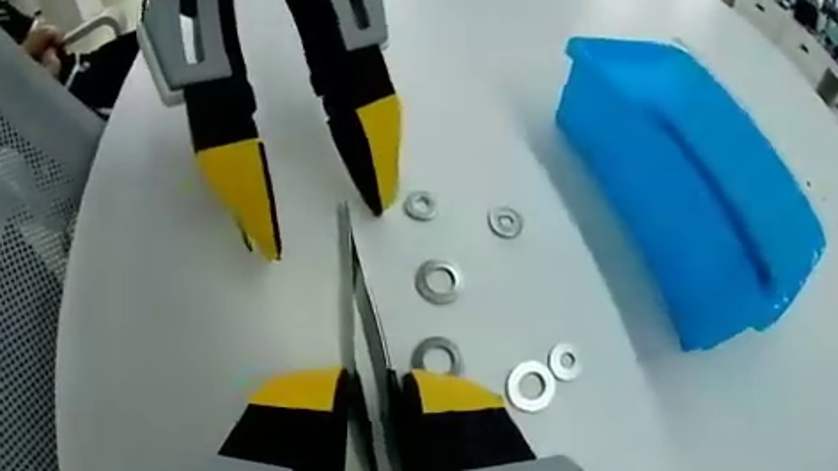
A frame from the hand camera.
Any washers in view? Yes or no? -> Yes.
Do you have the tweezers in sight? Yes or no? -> Yes.
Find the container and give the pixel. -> x=697, y=231
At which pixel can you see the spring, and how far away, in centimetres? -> No spring in view.
